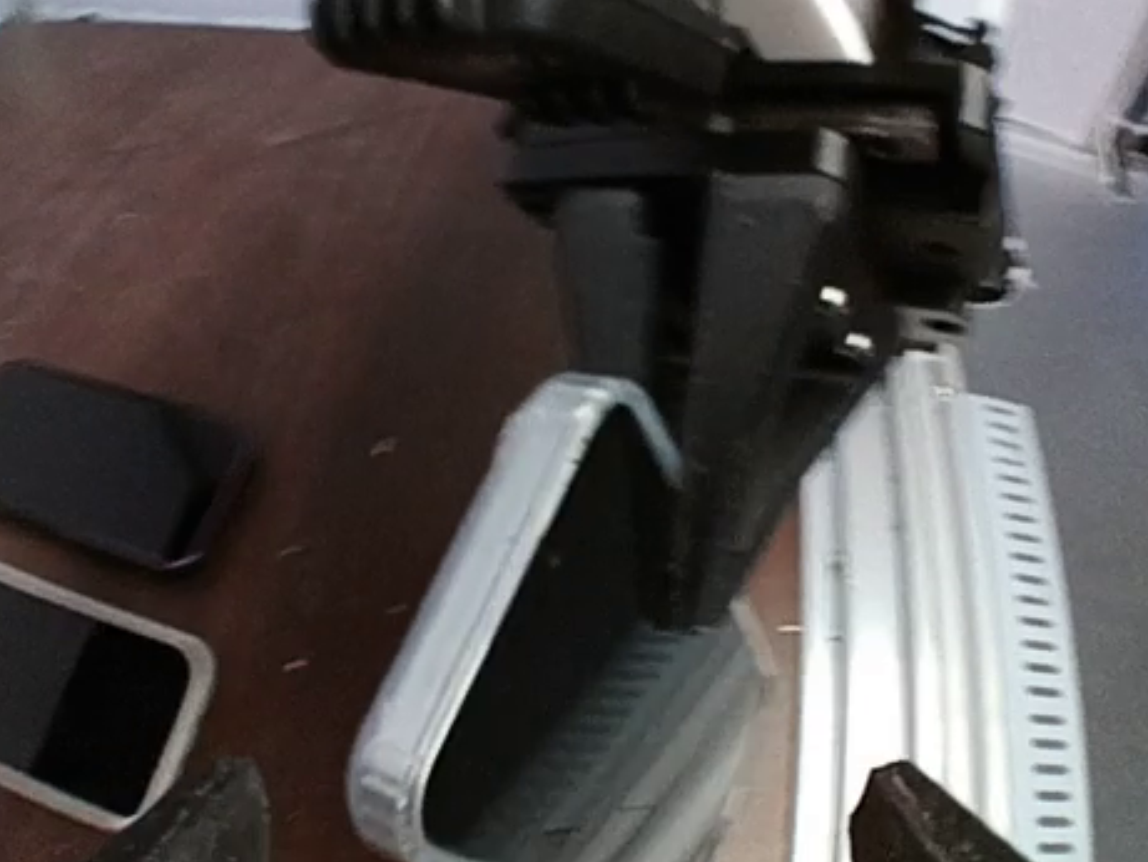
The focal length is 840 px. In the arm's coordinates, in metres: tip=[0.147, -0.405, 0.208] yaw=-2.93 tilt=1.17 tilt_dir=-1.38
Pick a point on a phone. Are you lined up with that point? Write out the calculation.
Phone: at (58, 693)
Going straight down, the gripper lands at: (551, 859)
Gap right in the image ~ -0.173 m
Gap up in the image ~ 0.064 m
Image right, in the arm's axes = (cos(yaw), sin(yaw)) = (cos(-2.93), sin(-2.93)) = (-0.978, -0.210)
Image up, in the arm's axes = (-sin(yaw), cos(yaw)) = (0.210, -0.978)
Move = gap right * image right + gap up * image up = -0.173 * (-0.978, -0.210) + 0.064 * (0.210, -0.978) = (0.183, -0.026) m
Goal = tip + move = (0.147, -0.405) + (0.183, -0.026) = (0.330, -0.431) m
Length of the move = sqrt(0.183**2 + (-0.026)**2) = 0.185 m
Lined up (within 0.02 m)? 0.185 >= 0.02, so no
